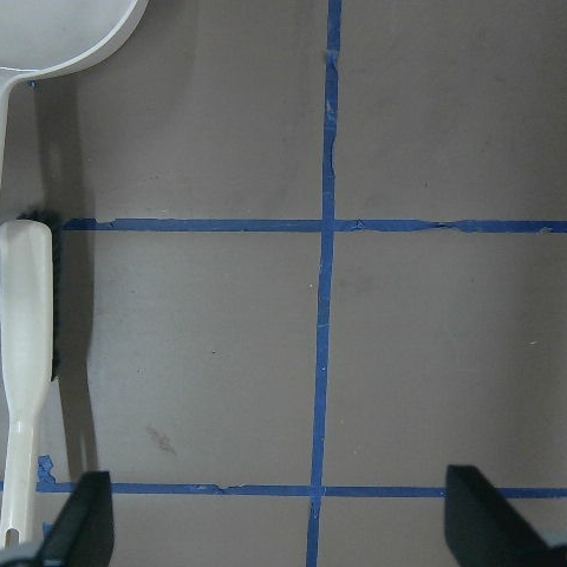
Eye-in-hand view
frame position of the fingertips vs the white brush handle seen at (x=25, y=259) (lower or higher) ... Lower.
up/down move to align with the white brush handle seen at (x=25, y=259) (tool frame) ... 48mm up.
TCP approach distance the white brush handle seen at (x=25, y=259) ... 251mm.
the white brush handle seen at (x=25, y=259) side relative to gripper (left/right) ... Left.
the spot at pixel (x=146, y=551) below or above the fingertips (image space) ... Below.
